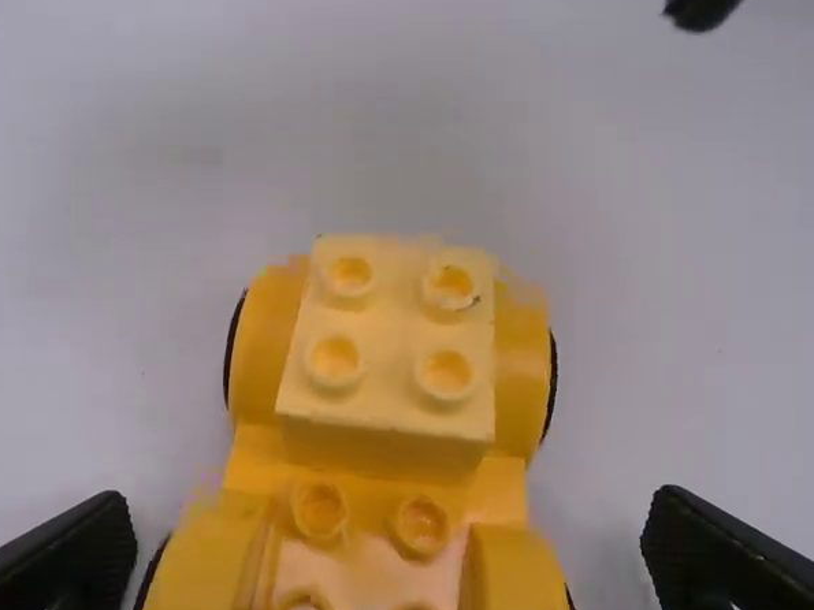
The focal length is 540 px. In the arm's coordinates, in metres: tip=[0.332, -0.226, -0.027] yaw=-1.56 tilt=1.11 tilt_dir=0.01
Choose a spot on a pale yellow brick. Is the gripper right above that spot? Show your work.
Pale yellow brick: at (387, 341)
Spot straight below the gripper: (390, 519)
Gap right in the picture ≈ 0.000 m
Gap up in the picture ≈ 0.017 m
Picture right, in the arm's axes = (cos(yaw), sin(yaw)) = (cos(-1.56), sin(-1.56)) = (0.011, -1.000)
Picture up, in the arm's axes = (-sin(yaw), cos(yaw)) = (1.000, 0.011)
Move = gap right × picture right + gap up × picture up = 0.000 × (0.011, -1.000) + 0.017 × (1.000, 0.011) = (0.017, 0.000) m
Goal = tip + move = (0.332, -0.226) + (0.017, 0.000) = (0.349, -0.226) m
Distance to move = √(0.017² + 0.000²) = 0.017 m
Lined up (within 0.02 m)? 0.017 < 0.02, so yes
